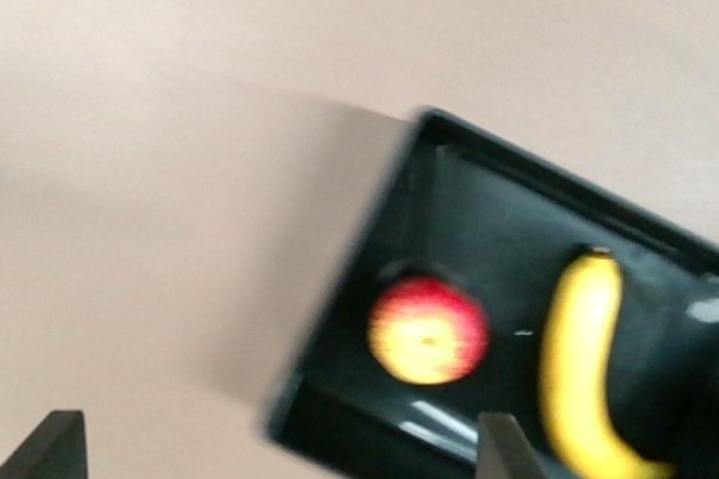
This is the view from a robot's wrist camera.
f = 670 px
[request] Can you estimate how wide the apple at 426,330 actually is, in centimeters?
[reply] 8.0 cm
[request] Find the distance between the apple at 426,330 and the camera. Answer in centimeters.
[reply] 45.4 cm
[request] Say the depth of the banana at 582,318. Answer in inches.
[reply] 18.8 in
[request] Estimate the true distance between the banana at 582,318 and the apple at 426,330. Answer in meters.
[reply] 0.119 m
